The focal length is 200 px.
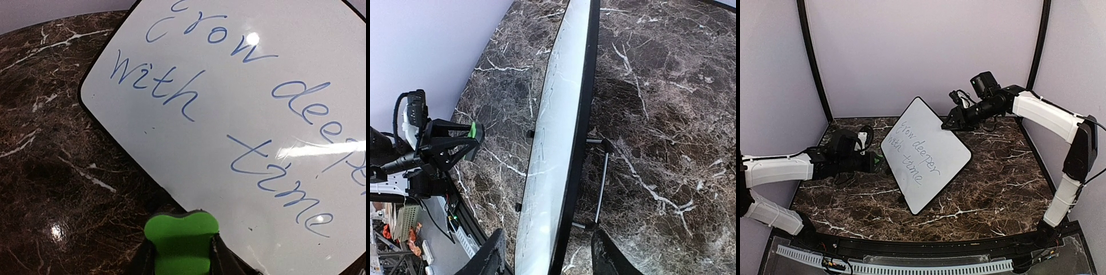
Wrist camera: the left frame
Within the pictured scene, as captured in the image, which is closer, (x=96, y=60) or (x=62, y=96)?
(x=96, y=60)

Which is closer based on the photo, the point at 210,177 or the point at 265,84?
the point at 265,84

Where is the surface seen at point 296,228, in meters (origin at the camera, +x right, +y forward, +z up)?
(0.122, 0.163, -0.093)

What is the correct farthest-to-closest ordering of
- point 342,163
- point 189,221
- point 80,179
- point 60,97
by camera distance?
point 60,97 > point 80,179 > point 342,163 > point 189,221

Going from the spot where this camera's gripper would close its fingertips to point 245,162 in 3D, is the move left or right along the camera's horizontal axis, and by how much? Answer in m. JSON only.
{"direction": "right", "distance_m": 0.060}

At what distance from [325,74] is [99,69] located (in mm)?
245

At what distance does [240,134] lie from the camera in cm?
17.4

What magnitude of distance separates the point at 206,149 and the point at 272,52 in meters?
0.111

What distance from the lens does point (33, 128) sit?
0.699ft

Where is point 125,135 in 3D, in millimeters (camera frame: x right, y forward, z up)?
(-57, 211, 3)

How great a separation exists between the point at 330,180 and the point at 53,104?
13.63 inches

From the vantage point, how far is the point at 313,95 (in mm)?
147

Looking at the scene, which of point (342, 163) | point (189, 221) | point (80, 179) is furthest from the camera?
point (80, 179)

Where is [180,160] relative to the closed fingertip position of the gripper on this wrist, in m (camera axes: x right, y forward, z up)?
(0.000, 0.102, 0.032)

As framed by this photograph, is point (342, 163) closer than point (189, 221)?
No

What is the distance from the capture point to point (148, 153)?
0.205 metres

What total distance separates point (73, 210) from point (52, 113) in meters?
0.134

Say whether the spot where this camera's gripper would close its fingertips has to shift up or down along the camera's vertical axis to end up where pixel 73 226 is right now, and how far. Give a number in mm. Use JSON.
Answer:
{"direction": "down", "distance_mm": 43}

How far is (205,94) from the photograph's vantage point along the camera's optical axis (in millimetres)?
180

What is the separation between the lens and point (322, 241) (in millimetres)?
154

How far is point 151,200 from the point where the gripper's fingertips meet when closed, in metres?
0.131

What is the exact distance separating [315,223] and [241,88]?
15.9 centimetres

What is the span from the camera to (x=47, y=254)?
0.512ft

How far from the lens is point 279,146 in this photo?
0.534 feet

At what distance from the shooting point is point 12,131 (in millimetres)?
201

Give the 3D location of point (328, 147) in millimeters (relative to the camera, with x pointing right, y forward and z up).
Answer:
(141, 147, -9)

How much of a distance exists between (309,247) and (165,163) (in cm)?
18.8
